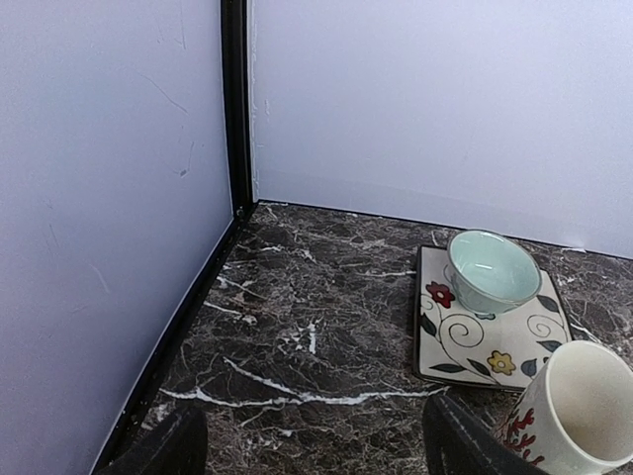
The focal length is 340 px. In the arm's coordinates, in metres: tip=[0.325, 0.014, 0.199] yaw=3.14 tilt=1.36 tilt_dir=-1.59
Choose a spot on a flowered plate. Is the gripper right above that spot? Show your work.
Flowered plate: at (465, 346)
Spot straight below the gripper: below the image
Offset right in the image ≈ 0.173 m
Offset up in the image ≈ 0.151 m
Image right, in the arm's axes = (cos(yaw), sin(yaw)) = (cos(3.14), sin(3.14)) = (-1.000, 0.002)
Image up, in the arm's axes = (-sin(yaw), cos(yaw)) = (-0.002, -1.000)
Move = offset right · image right + offset up · image up = 0.173 · (-1.000, 0.002) + 0.151 · (-0.002, -1.000) = (-0.173, -0.151) m
New position = tip + move = (0.325, 0.014) + (-0.173, -0.151) = (0.152, -0.137) m
Distance to move = √((-0.173)² + (-0.151)²) = 0.230 m
Lined up (within 0.02 m)? 0.230 ≥ 0.02, so no
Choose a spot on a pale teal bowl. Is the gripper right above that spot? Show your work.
Pale teal bowl: at (496, 274)
Spot straight below the gripper: below the image
Offset right in the image ≈ 0.234 m
Offset up in the image ≈ 0.230 m
Image right, in the arm's axes = (cos(yaw), sin(yaw)) = (cos(3.14), sin(3.14)) = (-1.000, 0.002)
Image up, in the arm's axes = (-sin(yaw), cos(yaw)) = (-0.002, -1.000)
Move = offset right · image right + offset up · image up = 0.234 · (-1.000, 0.002) + 0.230 · (-0.002, -1.000) = (-0.234, -0.230) m
New position = tip + move = (0.325, 0.014) + (-0.234, -0.230) = (0.091, -0.216) m
Distance to move = √((-0.234)² + (-0.230)²) = 0.328 m
Lined up (within 0.02 m)? 0.328 ≥ 0.02, so no
